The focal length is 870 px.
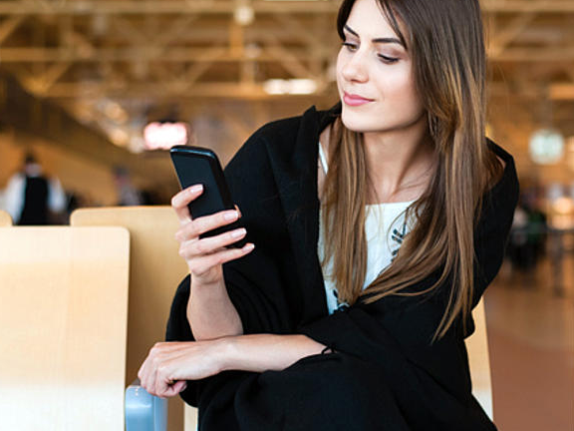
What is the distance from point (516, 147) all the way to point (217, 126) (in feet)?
30.1

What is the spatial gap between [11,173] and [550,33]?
10.1m

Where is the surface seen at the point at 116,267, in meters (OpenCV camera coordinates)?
(-0.35, 0.11, 1.81)

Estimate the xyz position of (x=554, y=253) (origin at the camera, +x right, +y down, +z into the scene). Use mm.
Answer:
(3228, 464, 10264)

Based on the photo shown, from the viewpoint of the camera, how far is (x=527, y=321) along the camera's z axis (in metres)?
7.20

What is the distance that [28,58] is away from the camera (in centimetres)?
1647

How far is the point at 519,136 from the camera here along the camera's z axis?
2771cm

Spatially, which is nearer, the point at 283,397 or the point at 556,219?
the point at 283,397

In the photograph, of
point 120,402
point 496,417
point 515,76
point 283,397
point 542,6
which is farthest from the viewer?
point 515,76

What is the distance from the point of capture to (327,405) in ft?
4.13

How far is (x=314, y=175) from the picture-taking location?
153 centimetres

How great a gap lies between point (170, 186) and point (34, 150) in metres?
10.4

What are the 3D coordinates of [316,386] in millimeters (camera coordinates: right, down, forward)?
(44, 252, 1277)

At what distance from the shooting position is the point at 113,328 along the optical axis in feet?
5.81

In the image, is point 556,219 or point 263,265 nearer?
point 263,265

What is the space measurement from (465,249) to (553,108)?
26450 mm

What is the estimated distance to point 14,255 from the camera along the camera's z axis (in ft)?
6.01

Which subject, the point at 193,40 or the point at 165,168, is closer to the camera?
the point at 193,40

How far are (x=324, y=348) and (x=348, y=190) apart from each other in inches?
12.1

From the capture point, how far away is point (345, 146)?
62.1 inches

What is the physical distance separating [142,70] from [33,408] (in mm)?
15239

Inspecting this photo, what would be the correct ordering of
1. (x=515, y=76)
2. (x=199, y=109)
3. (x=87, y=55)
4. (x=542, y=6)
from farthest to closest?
(x=199, y=109)
(x=515, y=76)
(x=87, y=55)
(x=542, y=6)

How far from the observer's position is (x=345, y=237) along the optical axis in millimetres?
1512
